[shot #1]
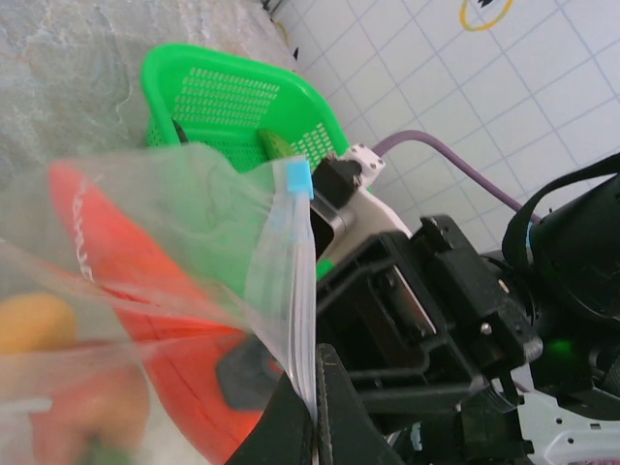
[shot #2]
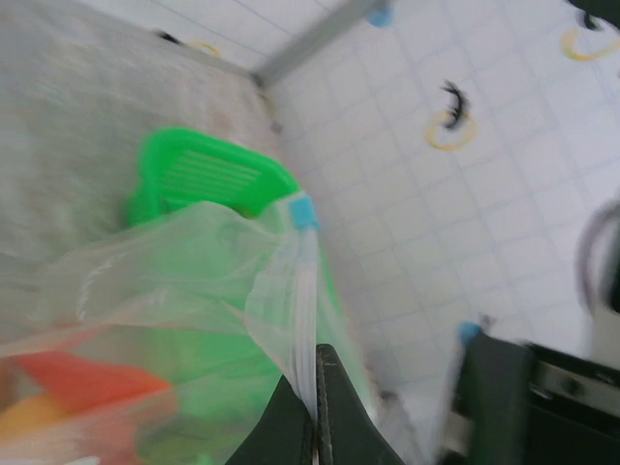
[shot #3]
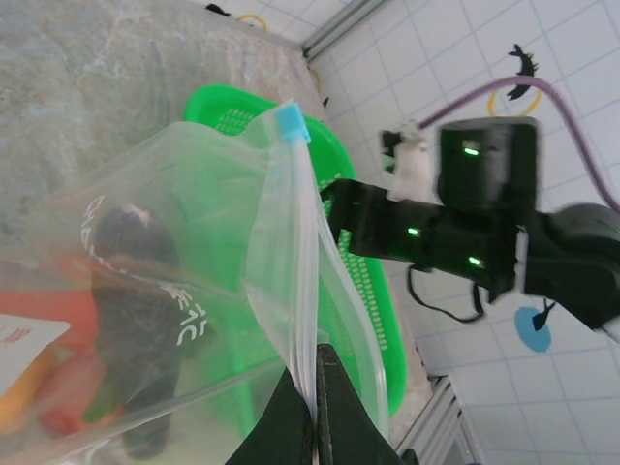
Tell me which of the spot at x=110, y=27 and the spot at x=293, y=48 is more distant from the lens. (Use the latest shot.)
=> spot at x=293, y=48
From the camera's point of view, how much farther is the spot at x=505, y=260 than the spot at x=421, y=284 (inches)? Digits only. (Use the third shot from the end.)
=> 2.3
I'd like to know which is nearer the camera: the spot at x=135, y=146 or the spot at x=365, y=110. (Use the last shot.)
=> spot at x=135, y=146
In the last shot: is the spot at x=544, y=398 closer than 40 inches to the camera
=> yes
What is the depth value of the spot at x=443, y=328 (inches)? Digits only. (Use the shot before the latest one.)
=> 28.7
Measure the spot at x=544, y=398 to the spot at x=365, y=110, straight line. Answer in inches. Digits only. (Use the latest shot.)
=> 24.8
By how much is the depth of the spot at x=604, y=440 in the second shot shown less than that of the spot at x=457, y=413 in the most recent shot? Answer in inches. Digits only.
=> 24.0
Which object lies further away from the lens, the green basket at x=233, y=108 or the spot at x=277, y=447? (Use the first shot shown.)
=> green basket at x=233, y=108
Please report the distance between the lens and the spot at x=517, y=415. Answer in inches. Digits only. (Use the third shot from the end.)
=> 16.1
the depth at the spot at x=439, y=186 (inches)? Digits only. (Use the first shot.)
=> 28.0
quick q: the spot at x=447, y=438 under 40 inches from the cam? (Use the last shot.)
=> yes
